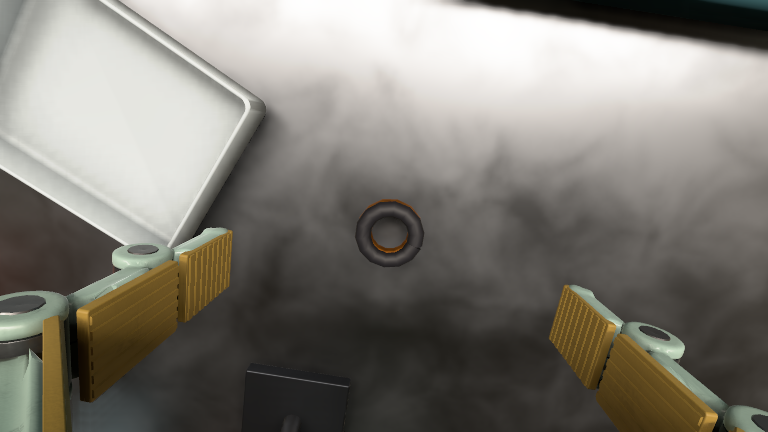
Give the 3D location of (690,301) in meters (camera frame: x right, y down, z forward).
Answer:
(0.247, 0.069, 0.301)

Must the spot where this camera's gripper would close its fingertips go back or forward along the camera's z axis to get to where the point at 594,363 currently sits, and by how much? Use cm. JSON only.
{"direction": "back", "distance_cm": 4.0}

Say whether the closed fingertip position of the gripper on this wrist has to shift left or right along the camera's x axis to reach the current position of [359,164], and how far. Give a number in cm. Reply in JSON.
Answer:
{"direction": "left", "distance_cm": 2.4}

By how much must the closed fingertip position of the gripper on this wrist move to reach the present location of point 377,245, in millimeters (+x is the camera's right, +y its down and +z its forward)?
(-10, -14, 89)

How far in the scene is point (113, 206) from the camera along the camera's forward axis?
293 mm

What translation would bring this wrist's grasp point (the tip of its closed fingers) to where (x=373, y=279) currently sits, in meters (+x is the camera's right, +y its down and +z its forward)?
(-0.014, 0.015, 0.104)

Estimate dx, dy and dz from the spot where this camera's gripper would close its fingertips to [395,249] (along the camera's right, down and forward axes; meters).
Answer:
(0.004, -0.011, 0.089)

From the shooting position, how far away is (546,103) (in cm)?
26.9

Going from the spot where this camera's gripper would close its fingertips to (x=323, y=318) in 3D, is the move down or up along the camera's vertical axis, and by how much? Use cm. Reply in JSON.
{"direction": "down", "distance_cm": 5.0}

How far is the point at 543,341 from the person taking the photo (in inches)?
12.36

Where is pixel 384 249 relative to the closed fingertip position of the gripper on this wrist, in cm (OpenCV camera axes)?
(-0.5, -1.1, 8.9)

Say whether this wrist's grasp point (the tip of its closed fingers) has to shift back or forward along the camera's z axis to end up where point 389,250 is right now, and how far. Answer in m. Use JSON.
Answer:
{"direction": "forward", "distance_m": 0.089}

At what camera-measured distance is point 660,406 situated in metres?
0.12

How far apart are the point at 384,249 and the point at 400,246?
13 mm

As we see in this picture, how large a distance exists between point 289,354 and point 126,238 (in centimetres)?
15.8

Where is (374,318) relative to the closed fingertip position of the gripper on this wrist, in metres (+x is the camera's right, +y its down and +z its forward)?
(-0.013, 0.049, 0.112)

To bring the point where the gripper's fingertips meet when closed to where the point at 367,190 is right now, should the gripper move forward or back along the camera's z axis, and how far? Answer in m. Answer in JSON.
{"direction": "forward", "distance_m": 0.087}

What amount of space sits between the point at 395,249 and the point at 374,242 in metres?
0.02

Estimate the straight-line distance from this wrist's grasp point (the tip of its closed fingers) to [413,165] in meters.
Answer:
0.11

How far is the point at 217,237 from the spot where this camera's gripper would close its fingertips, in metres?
0.09
